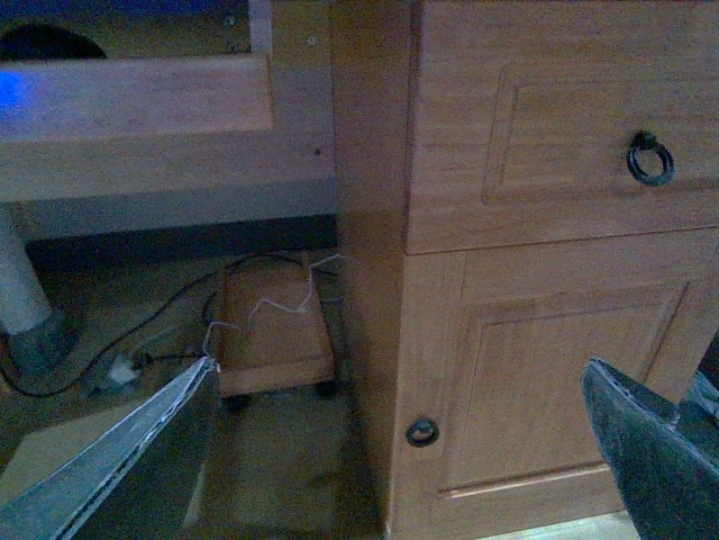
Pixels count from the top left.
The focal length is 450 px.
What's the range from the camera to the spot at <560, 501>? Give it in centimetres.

64.9 centimetres or so.

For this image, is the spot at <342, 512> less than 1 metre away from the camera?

Yes

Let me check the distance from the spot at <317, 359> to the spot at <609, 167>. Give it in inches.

~26.6 inches

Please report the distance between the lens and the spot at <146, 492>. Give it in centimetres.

7.3 centimetres.

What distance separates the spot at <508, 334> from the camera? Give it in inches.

Around 18.7 inches.

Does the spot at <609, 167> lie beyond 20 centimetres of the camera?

Yes

